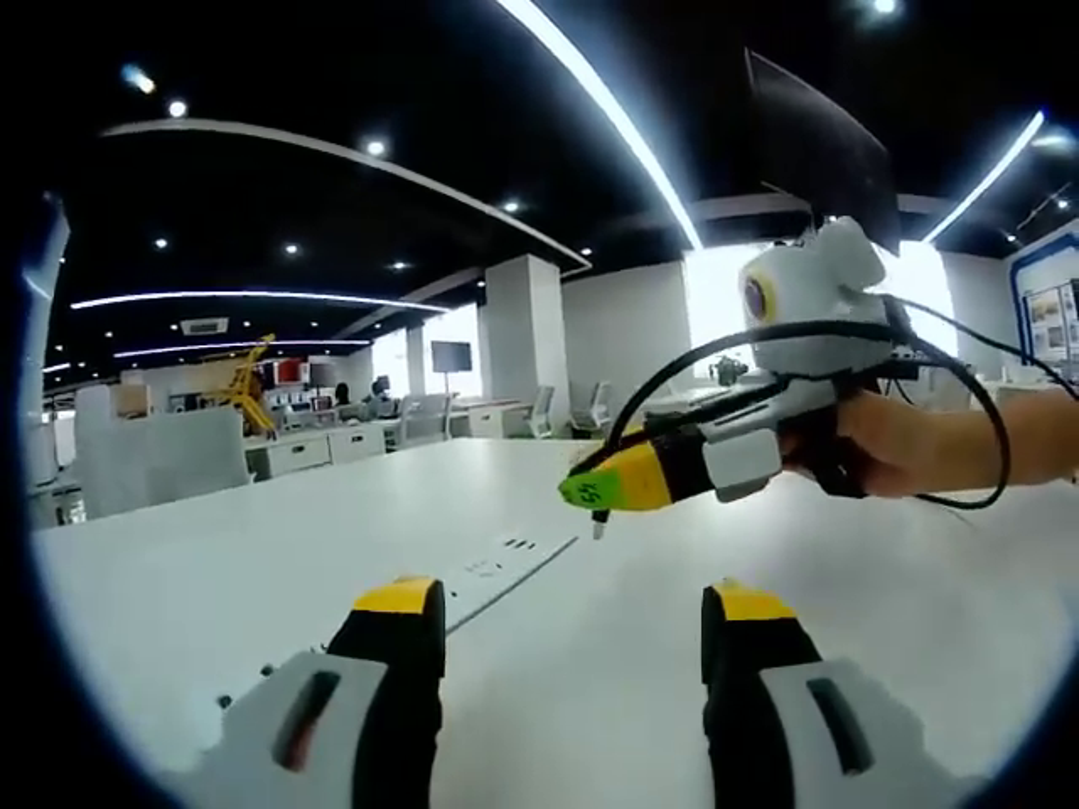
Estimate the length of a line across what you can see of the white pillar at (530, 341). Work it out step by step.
Physical size: about 93.6 cm
Opposite edges: (487, 345), (563, 339)
Apparent size = sqrt((563 - 487)^2 + (345 - 339)^2) = 76 px
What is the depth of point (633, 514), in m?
0.305
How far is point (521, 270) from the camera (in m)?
3.904
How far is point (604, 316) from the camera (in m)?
4.974
